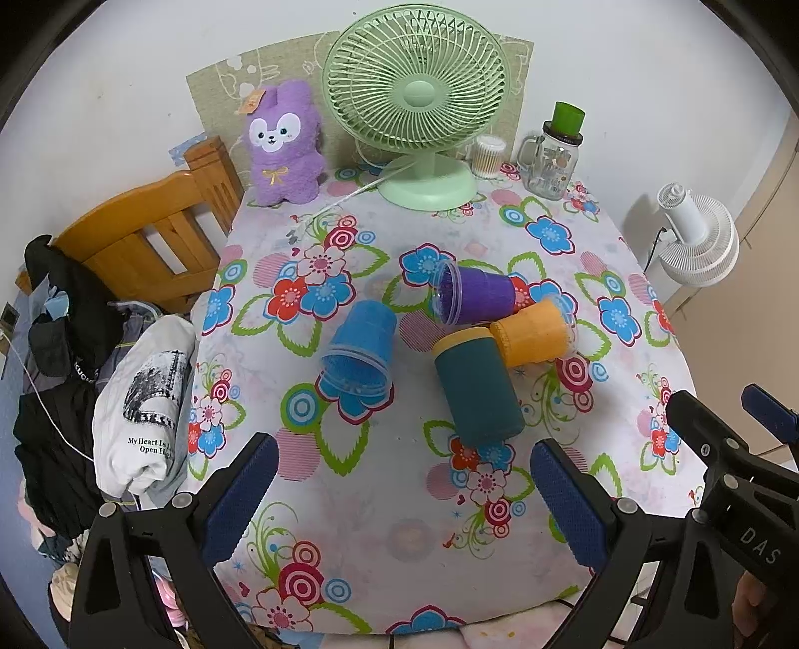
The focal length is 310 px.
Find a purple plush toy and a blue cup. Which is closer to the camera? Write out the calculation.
Purple plush toy: pixel (281, 129), depth ≈ 36.7 cm
Blue cup: pixel (359, 350), depth ≈ 27.2 cm
Comparison: 27.2 < 36.7
Closer: blue cup
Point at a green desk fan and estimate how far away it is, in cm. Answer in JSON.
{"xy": [395, 98], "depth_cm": 25.4}
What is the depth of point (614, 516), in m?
0.061
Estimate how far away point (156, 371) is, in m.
0.445
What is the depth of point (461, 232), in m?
0.435
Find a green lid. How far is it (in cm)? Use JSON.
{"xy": [567, 118], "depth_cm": 33.6}
